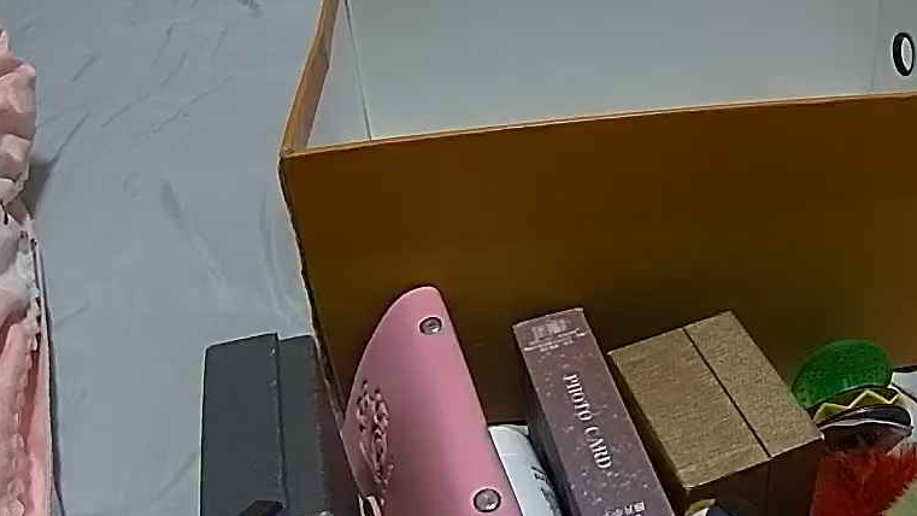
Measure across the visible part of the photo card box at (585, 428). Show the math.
Actual span ~ 2.6 cm
Endpoints: (542, 448), (627, 410)
Apparent span = sqrt((627 - 542)**2 + (448 - 410)**2) = 93 px
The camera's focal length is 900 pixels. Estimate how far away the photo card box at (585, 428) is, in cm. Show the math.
Distance = focal length * actual span / apparent span = 900 * 2.6 / 93 = 25.2 cm
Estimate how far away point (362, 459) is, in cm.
27.3
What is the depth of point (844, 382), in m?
0.296
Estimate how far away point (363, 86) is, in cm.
46.0
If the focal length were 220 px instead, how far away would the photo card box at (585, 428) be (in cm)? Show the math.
Distance = focal length * actual span / apparent span = 220 * 2.6 / 93 = 6.2 cm
